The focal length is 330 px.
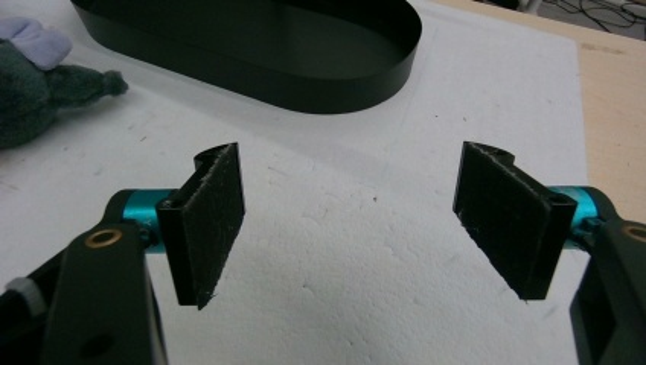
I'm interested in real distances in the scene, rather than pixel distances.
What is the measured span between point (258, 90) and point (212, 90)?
3.8cm

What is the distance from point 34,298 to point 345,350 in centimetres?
11.4

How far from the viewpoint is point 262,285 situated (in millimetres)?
157

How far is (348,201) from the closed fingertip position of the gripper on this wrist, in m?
0.076

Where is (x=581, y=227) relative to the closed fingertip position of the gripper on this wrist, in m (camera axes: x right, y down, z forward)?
(0.052, 0.004, -0.036)

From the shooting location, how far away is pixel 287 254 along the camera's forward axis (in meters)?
0.167

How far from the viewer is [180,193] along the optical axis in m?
0.079

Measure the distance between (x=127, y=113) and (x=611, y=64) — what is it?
431mm

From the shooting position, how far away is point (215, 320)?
0.147 metres

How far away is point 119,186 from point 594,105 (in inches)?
14.31

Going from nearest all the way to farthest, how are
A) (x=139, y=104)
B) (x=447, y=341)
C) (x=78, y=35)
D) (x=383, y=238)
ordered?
(x=447, y=341) < (x=383, y=238) < (x=139, y=104) < (x=78, y=35)

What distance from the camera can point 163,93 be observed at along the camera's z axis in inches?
9.25

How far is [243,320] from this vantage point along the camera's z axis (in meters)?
0.147

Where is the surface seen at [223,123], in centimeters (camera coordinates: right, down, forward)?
(-6.6, -3.9, 22.0)

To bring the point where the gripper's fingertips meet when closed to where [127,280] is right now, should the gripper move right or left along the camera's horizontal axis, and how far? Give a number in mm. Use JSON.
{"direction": "left", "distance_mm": 44}

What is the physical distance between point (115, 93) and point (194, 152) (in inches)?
2.73

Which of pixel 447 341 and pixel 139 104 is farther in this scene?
pixel 139 104

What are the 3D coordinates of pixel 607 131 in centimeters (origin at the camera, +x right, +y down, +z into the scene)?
(22.3, -4.0, 25.7)

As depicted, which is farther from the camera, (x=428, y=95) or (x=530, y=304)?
(x=428, y=95)

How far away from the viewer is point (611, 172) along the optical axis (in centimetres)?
22.7

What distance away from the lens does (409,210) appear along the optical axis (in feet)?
0.613

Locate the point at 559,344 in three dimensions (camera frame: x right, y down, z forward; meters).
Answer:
(0.107, 0.073, 0.148)

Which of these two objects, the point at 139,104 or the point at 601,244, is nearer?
the point at 601,244

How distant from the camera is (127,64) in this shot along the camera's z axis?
9.97 inches

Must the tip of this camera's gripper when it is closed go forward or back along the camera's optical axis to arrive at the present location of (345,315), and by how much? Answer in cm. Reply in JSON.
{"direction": "forward", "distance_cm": 3.8}

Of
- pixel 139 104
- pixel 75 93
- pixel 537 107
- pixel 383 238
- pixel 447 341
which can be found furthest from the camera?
pixel 537 107

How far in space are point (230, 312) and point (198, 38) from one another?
0.756 feet
